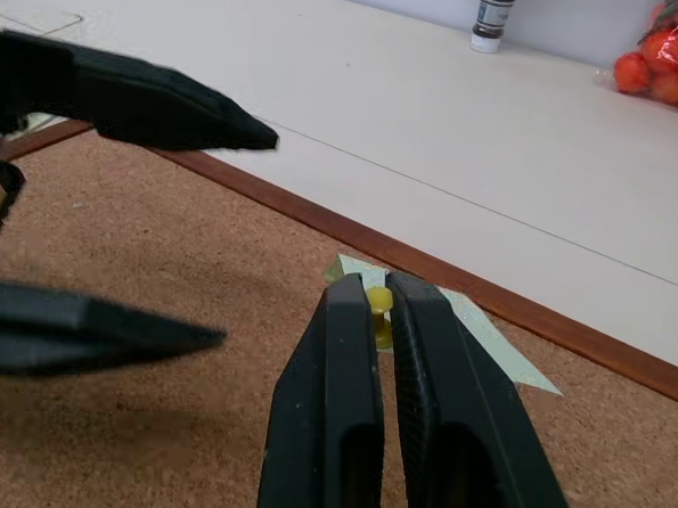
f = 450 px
Measured in 3D, the distance from the surface at (227, 236) to the yellow pushpin @ (380, 300) is 14.8 centimetres.
Between the surface at (223, 194) and the yellow pushpin @ (380, 300), the nearer to the camera turns out to be the yellow pushpin @ (380, 300).
The surface at (227, 236) lies at roughly 22.5 centimetres from the camera.
Relative to the camera, the surface at (185, 298) sits at a depth of 19.1 centimetres.
By my estimate, the surface at (410, 2) is 61.8 centimetres from the camera.
